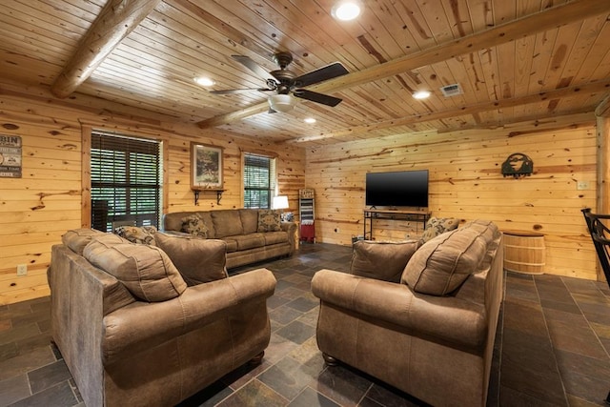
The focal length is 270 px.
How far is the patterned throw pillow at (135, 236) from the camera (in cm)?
255.8
